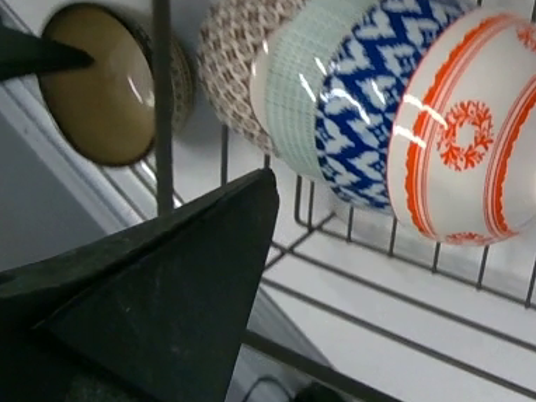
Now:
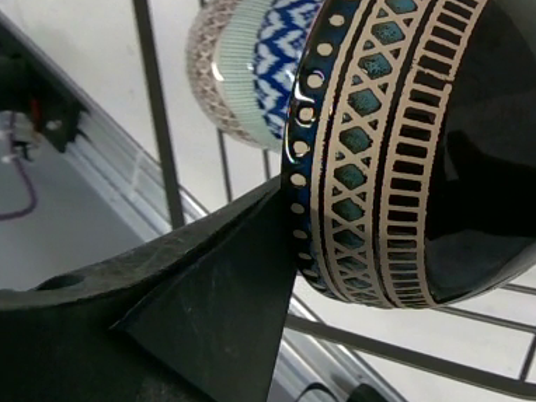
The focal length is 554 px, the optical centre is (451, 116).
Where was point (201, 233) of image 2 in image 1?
on the gripper
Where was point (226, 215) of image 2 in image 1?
on the gripper
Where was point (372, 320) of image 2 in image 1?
[350, 330]
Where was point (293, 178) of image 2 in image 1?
moved
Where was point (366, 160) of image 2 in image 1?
moved
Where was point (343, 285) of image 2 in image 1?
moved
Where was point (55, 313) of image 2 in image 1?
on the gripper
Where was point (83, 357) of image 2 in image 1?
on the gripper
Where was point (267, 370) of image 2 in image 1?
on the gripper
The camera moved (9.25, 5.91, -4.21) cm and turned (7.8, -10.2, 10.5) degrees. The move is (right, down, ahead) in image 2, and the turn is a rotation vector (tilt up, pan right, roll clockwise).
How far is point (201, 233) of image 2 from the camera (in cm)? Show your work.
Same point in image 1: it moves with the camera, so can't triangulate
Estimated depth ≈ 10.0 cm
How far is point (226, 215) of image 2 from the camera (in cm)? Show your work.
Same point in image 1: it moves with the camera, so can't triangulate
Estimated depth ≈ 11.0 cm
